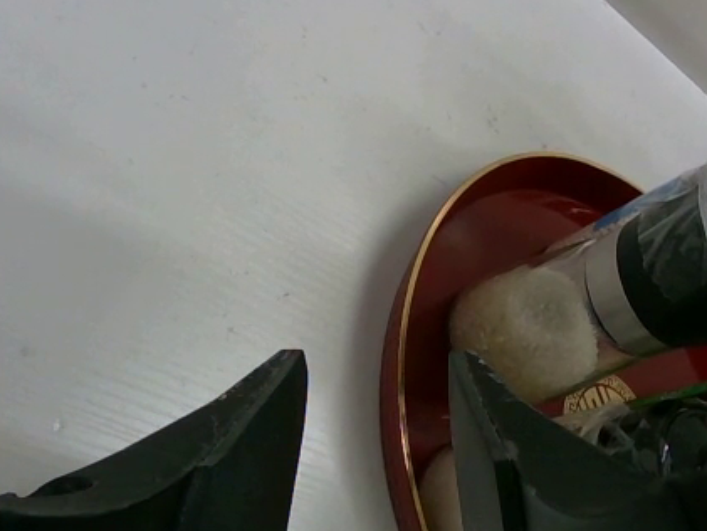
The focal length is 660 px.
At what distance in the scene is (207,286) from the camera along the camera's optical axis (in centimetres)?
24.5

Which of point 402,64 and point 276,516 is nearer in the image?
point 276,516

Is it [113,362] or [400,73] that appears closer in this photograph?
[113,362]

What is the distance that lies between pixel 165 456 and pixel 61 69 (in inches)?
8.03

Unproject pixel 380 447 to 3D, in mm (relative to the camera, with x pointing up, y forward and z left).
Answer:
(-73, 258, -11)

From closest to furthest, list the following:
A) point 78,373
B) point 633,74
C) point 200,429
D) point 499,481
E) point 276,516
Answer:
point 499,481, point 200,429, point 276,516, point 78,373, point 633,74

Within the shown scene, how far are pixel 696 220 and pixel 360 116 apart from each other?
0.173 meters

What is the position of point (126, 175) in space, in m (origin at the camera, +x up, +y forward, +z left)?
(0.032, 0.245, 0.082)

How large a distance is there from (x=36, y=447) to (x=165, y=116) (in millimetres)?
131

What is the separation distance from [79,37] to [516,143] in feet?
0.771

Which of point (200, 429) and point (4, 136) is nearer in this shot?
point (200, 429)

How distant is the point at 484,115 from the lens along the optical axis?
14.75 inches

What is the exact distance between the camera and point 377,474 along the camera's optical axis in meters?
0.252

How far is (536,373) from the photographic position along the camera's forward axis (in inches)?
10.11

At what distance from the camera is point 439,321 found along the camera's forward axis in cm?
29.5

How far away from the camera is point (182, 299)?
238 millimetres

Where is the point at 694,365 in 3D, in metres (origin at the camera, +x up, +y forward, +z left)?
(-0.062, 0.393, -0.213)

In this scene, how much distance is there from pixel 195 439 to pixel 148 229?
16.1 cm

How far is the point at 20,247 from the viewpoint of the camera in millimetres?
216

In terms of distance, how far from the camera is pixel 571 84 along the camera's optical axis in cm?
44.2

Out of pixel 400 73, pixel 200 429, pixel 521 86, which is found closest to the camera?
pixel 200 429

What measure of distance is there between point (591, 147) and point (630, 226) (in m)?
0.223

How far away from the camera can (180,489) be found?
7.3 cm
